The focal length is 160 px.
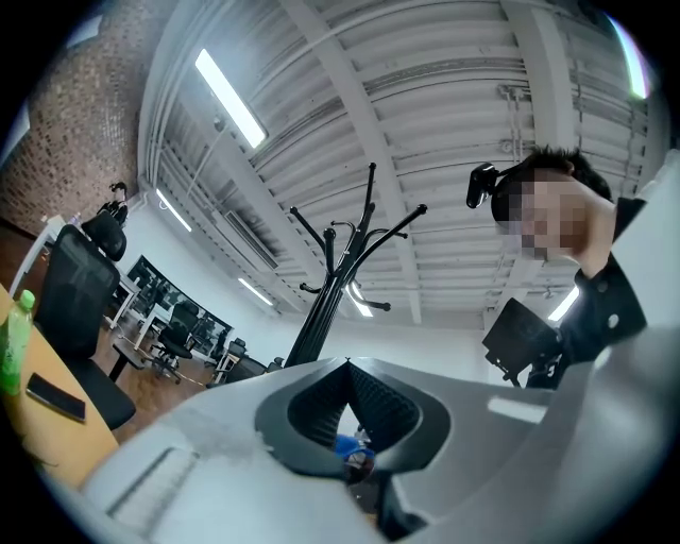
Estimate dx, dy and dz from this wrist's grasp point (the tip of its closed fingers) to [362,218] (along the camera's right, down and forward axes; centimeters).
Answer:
(3.7, -23.4, 35.5)

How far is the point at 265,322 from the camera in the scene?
4947 mm

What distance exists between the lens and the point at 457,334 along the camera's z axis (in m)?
2.70

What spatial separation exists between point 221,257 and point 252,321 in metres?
2.27

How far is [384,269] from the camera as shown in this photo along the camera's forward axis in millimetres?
2678

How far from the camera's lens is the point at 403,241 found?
1816mm

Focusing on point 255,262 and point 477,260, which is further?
point 255,262

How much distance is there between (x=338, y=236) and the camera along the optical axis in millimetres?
2410

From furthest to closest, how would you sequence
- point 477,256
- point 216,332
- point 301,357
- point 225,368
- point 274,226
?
point 216,332 > point 225,368 > point 274,226 > point 477,256 > point 301,357

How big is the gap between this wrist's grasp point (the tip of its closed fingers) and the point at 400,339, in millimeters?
3432

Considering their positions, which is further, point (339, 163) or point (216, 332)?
point (216, 332)

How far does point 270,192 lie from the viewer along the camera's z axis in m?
2.10

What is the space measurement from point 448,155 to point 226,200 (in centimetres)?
344.6

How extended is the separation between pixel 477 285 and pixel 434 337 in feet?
4.28

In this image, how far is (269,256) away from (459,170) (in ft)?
10.79

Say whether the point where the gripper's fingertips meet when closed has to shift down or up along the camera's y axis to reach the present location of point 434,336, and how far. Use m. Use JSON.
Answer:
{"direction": "down", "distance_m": 1.104}

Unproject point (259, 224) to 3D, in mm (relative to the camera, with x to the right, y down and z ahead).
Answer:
(-1646, -1004, 2698)

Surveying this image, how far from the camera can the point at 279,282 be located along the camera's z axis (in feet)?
13.58

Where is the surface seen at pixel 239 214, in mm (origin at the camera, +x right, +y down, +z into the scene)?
(-2069, -1230, 2608)

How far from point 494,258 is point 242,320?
6.31 metres

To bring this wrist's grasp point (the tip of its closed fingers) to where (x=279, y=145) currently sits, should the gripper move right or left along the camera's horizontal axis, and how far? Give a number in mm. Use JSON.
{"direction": "left", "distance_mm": 817}

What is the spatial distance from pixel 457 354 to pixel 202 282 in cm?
630.7

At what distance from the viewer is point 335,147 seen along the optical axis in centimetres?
142.3

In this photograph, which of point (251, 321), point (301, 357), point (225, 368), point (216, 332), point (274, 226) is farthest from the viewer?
point (251, 321)

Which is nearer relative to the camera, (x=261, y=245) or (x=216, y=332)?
(x=261, y=245)

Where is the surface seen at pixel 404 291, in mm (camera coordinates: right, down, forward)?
(1084, 258, 2984)

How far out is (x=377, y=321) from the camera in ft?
11.79
